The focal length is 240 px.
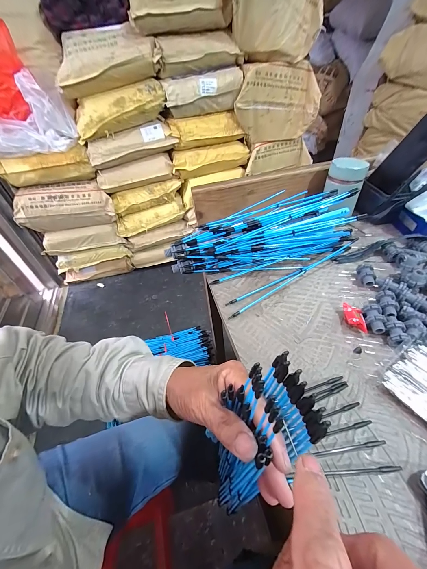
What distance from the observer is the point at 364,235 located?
471 mm

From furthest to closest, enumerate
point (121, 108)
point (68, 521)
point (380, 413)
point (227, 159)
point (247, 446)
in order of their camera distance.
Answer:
point (227, 159)
point (121, 108)
point (68, 521)
point (380, 413)
point (247, 446)

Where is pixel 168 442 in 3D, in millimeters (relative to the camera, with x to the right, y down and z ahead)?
(-82, 285, 429)

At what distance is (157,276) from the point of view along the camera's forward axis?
1508mm

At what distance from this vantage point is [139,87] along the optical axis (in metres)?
1.01

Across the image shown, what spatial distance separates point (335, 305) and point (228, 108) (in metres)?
1.22

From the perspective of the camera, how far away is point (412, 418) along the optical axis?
24.8 cm

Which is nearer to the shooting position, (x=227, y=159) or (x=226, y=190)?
(x=226, y=190)

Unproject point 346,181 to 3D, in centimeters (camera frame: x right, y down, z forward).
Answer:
(24.7, -19.2, 44.3)

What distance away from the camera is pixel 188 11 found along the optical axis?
0.91 metres

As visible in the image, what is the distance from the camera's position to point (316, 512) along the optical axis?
95 millimetres

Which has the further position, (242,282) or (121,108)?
(121,108)

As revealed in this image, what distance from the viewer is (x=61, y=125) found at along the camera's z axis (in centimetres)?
101.0

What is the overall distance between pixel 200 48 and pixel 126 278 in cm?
118.9

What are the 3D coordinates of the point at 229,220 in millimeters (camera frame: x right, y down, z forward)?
(26, -104, 388)

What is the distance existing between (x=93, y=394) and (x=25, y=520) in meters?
0.11

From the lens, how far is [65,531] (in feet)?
1.10

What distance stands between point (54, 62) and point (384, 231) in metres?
1.48

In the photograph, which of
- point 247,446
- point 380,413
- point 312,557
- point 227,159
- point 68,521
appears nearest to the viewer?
point 312,557

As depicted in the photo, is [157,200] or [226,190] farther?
[157,200]

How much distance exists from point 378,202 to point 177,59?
1.07 metres

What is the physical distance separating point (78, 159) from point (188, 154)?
0.52 meters

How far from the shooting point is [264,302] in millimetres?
368
